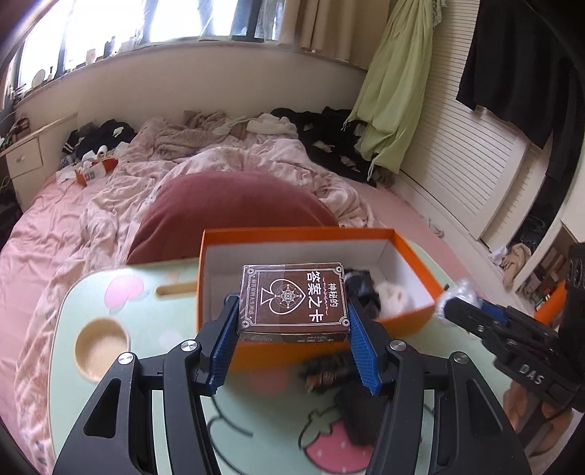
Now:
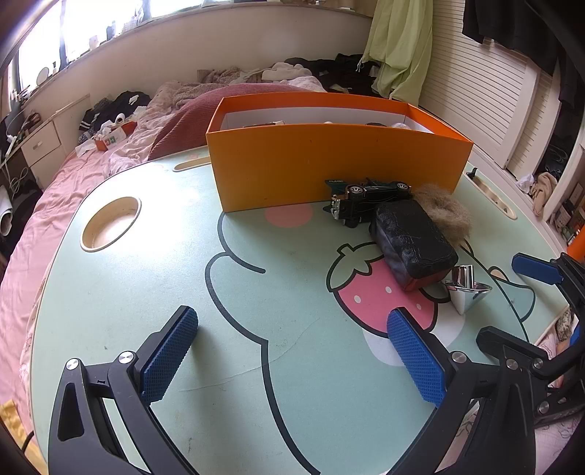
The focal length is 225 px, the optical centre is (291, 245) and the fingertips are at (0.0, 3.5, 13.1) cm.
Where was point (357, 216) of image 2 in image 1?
[326, 388]
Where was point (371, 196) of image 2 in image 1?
[339, 379]
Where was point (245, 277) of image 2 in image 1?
[237, 439]
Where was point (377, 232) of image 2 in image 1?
[340, 407]
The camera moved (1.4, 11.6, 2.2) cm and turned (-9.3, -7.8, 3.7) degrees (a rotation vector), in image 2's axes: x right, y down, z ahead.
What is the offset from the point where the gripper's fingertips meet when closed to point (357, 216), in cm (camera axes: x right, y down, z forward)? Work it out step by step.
Same point in image 1: (326, 388)
Lens distortion: too large to triangulate
Depth ≈ 15.7 cm
Right of the camera ≈ 4.8 cm
Down from the camera ≈ -2.0 cm
Offset = (right, down, depth) − fingertips = (4.8, -2.0, 15.7) − (0.0, 3.5, 13.1) = (4.8, -5.5, 2.6) cm
Is that point where the fingertips would close? no
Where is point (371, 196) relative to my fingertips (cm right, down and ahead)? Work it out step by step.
Same point in image 1: (339, 379)
Lens distortion: too large to triangulate
Depth ≈ 14.7 cm
Right of the camera ≈ 5.6 cm
Down from the camera ≈ -3.4 cm
Offset = (right, down, depth) − fingertips = (5.6, -3.4, 14.7) − (0.0, 3.5, 13.1) = (5.6, -6.9, 1.6) cm
Is that point where the fingertips would close? no
